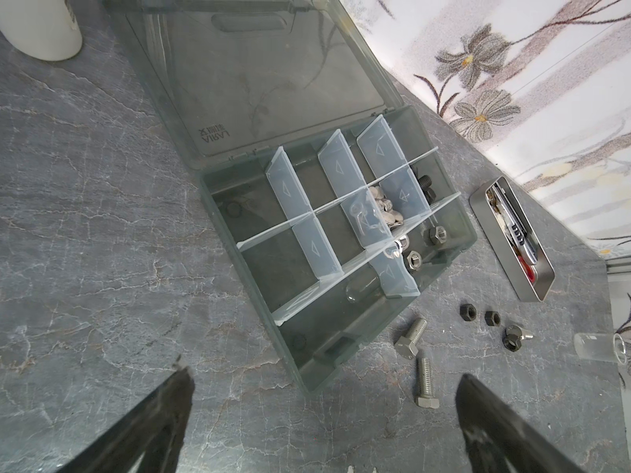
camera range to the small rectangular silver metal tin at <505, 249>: 43 cm
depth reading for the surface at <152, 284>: 23 cm
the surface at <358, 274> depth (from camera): 32 cm
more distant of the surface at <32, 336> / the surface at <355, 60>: the surface at <355, 60>
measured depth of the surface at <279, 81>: 32 cm
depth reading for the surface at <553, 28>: 35 cm
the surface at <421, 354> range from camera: 33 cm
